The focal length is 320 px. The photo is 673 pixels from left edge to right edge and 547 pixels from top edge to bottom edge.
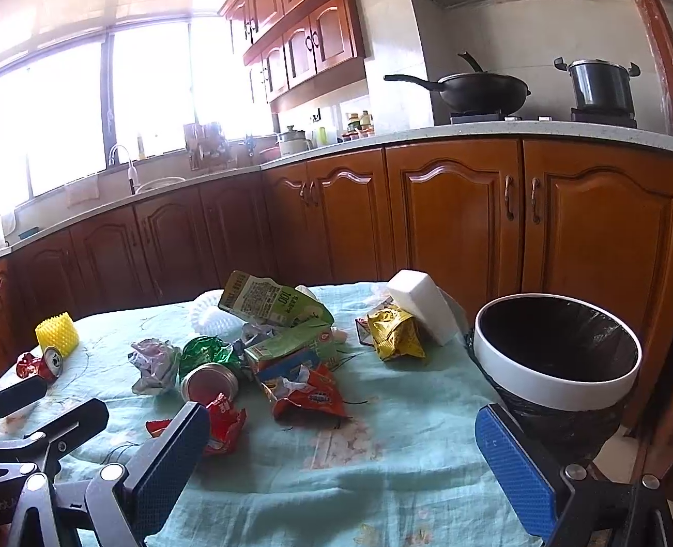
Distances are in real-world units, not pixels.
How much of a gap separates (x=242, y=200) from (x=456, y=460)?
1.48 metres

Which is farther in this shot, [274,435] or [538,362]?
[538,362]

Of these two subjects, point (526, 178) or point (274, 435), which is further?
point (526, 178)

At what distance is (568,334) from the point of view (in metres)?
0.32

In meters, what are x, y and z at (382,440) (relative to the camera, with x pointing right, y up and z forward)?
(0.034, -0.122, 0.210)

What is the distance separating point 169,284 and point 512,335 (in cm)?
139.0

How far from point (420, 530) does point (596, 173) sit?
72.3 centimetres

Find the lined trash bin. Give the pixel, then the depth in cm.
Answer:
(559, 379), 19.5 cm

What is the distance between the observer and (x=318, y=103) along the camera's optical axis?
5.786ft

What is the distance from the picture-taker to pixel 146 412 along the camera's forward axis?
10.40 inches

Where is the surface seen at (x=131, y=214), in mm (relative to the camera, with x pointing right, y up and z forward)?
(-901, 286, 1180)

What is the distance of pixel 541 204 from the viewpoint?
614 millimetres

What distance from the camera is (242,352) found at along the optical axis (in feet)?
0.99

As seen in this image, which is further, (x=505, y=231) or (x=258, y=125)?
(x=258, y=125)

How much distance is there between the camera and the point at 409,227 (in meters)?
0.95

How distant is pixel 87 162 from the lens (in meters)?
1.35

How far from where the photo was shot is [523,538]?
10.8 cm

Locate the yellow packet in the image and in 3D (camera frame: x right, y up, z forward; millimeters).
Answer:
(393, 335), at (54, -58, 290)

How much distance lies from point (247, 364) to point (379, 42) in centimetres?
136.8
